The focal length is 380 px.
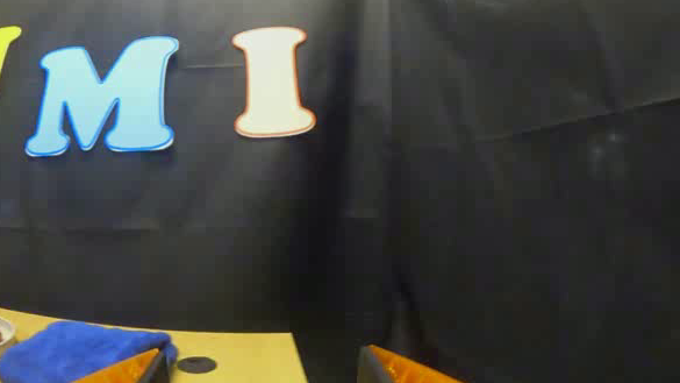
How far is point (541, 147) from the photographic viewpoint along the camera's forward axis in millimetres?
540

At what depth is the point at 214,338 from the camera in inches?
21.62

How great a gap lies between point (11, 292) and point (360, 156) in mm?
862

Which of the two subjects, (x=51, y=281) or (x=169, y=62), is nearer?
(x=51, y=281)

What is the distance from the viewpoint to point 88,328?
36.8 cm

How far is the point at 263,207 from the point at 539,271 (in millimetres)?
535

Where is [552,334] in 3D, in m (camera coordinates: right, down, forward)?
(0.335, 0.235, 0.472)

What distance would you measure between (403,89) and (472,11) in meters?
0.263

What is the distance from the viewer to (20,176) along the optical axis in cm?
60.5

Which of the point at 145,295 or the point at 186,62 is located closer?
the point at 145,295

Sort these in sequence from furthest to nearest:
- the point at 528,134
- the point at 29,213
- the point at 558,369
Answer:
the point at 29,213 → the point at 528,134 → the point at 558,369

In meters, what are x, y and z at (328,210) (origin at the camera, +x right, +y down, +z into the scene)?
(-0.024, 0.045, 0.807)

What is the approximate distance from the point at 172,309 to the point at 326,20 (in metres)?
0.833

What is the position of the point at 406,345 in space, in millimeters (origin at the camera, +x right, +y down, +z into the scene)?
(155, 369, 748)

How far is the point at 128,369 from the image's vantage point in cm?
10.7

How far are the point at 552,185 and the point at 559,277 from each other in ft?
0.507

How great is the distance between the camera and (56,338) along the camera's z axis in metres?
0.327

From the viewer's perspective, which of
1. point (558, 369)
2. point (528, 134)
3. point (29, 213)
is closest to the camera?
point (558, 369)

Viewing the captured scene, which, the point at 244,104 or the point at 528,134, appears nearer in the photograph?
the point at 528,134

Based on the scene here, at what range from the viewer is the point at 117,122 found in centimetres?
68.1

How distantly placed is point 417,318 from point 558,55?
24.36 inches

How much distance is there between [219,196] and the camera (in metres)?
0.734

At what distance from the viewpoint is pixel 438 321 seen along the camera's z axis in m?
0.683
